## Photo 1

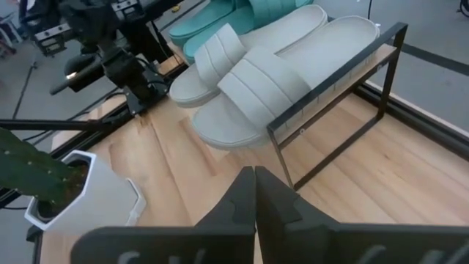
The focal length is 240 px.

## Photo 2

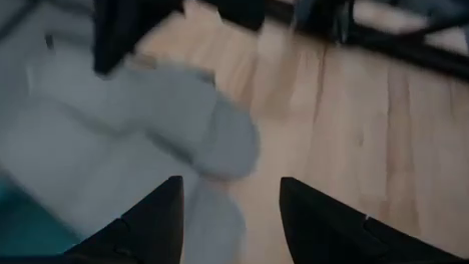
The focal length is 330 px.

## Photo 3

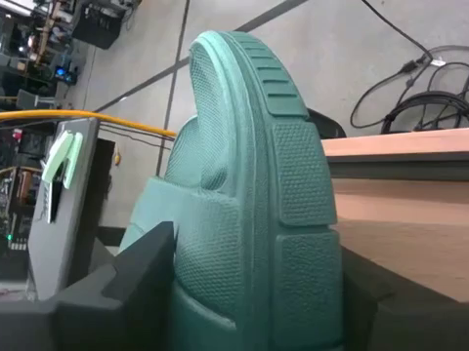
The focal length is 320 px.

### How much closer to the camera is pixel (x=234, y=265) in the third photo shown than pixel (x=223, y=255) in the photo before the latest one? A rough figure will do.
194 mm

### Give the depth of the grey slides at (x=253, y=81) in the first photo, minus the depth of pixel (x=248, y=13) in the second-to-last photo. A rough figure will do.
68 mm

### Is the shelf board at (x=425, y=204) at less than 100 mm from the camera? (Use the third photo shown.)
no

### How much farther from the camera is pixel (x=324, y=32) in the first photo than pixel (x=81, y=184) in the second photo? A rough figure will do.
48 mm

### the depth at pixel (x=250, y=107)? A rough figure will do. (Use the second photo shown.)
595 mm

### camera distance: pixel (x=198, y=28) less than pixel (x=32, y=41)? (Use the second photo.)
yes

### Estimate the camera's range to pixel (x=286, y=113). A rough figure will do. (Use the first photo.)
258 mm

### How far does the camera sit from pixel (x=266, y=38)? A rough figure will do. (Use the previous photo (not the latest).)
710 mm

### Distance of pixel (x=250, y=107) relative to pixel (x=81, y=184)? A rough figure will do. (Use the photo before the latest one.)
374 mm

